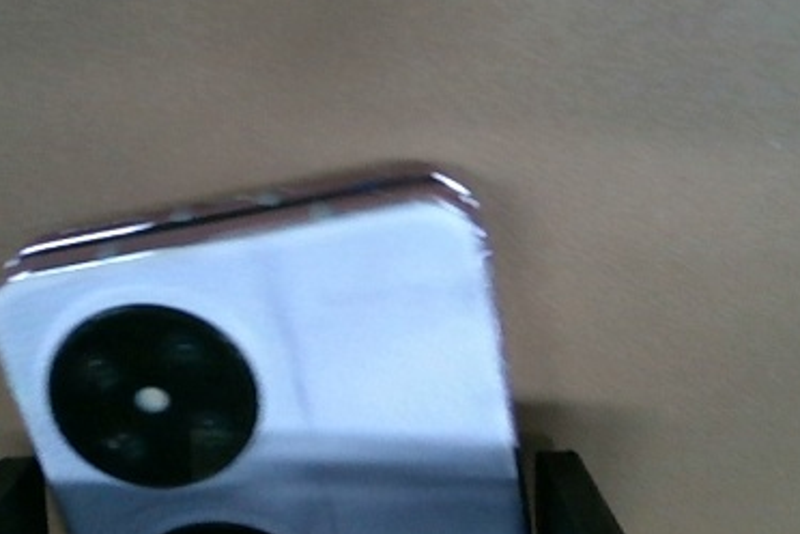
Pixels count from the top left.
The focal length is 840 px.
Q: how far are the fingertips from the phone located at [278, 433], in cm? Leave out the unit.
4.2

